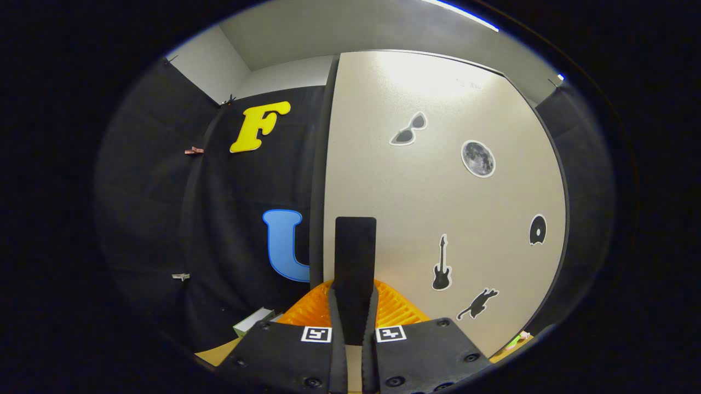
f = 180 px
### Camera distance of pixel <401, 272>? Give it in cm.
It's 14.3 cm away.

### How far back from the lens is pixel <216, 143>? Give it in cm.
I'd estimate 66.8 cm.

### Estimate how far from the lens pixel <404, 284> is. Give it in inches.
5.5 in or so.

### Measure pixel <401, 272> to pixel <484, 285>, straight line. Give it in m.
Approximately 0.102 m.

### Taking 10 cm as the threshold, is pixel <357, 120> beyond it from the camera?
Yes.

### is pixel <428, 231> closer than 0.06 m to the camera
No.

